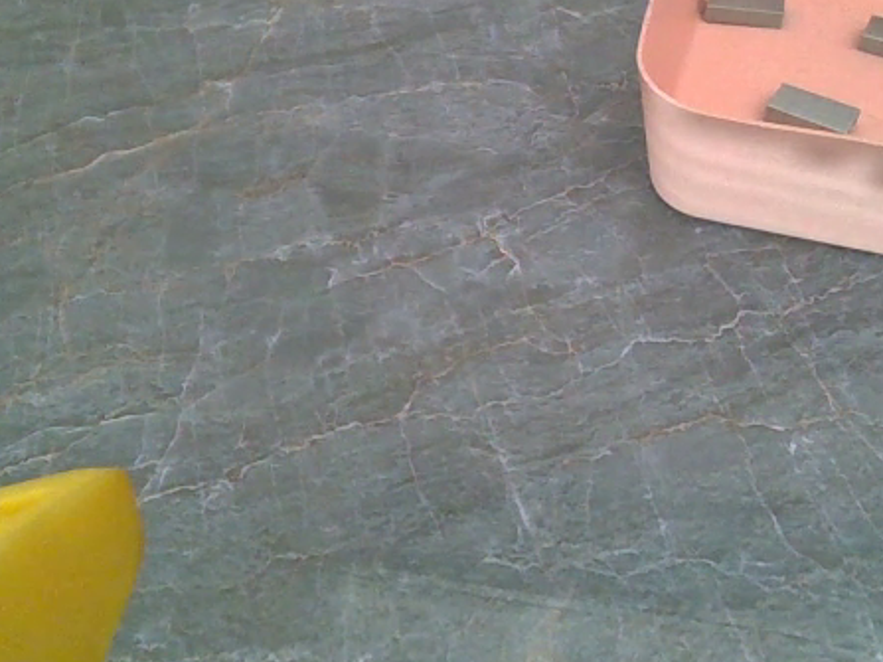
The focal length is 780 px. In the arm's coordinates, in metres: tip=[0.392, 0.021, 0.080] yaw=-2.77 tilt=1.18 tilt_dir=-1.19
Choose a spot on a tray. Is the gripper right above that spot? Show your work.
Tray: at (832, 188)
Where the gripper would land: (531, 652)
Error right in the picture ≈ 0.073 m
Error up in the picture ≈ 0.089 m
Picture right, in the arm's axes = (cos(yaw), sin(yaw)) = (cos(-2.77), sin(-2.77)) = (-0.932, -0.363)
Picture up, in the arm's axes = (-sin(yaw), cos(yaw)) = (0.363, -0.932)
Move = error right × picture right + error up × picture up = 0.073 × (-0.932, -0.363) + 0.089 × (0.363, -0.932) = (-0.036, -0.109) m
Goal = tip + move = (0.392, 0.021) + (-0.036, -0.109) = (0.356, -0.088) m
Distance to move = √((-0.036)² + (-0.109)²) = 0.115 m
Lined up (within 0.02 m)? 0.115 ≥ 0.02, so no
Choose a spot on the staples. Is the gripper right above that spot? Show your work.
Staples: at (812, 109)
Where the gripper would land: (531, 652)
Error right in the picture ≈ 0.085 m
Error up in the picture ≈ 0.138 m
Picture right, in the arm's axes = (cos(yaw), sin(yaw)) = (cos(-2.77), sin(-2.77)) = (-0.932, -0.363)
Picture up, in the arm's axes = (-sin(yaw), cos(yaw)) = (0.363, -0.932)
Move = error right × picture right + error up × picture up = 0.085 × (-0.932, -0.363) + 0.138 × (0.363, -0.932) = (-0.029, -0.159) m
Goal = tip + move = (0.392, 0.021) + (-0.029, -0.159) = (0.363, -0.138) m
Distance to move = √((-0.029)² + (-0.159)²) = 0.162 m
Lined up (within 0.02 m)? 0.162 ≥ 0.02, so no
